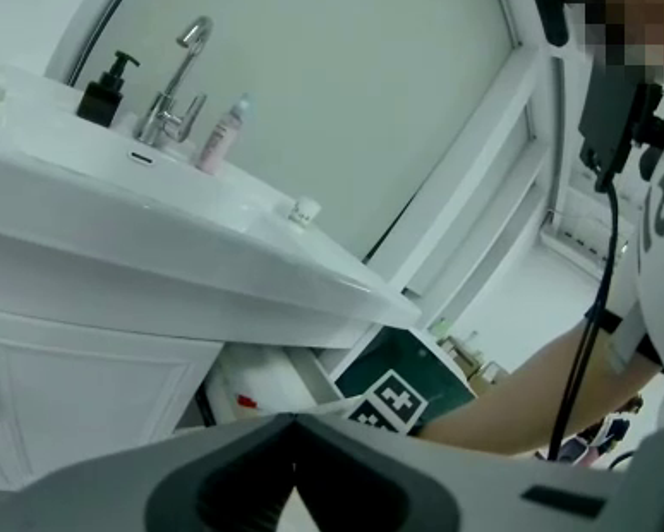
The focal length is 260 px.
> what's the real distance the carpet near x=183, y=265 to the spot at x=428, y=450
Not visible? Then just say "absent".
absent
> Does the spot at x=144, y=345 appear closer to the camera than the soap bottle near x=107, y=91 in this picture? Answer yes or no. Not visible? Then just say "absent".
yes
